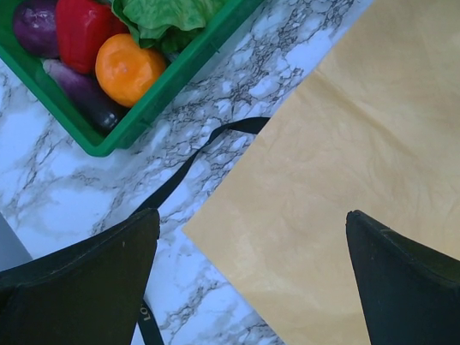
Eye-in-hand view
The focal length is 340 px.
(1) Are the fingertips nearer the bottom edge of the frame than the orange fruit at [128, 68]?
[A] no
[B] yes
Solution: [B] yes
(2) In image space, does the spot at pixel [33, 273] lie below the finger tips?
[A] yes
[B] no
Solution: [A] yes
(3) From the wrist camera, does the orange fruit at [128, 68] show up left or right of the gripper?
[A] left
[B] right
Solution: [A] left
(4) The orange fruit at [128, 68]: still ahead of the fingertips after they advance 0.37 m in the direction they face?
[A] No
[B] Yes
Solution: [A] No
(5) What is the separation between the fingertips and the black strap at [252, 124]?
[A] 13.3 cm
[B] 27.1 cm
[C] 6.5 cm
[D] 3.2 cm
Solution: [B] 27.1 cm
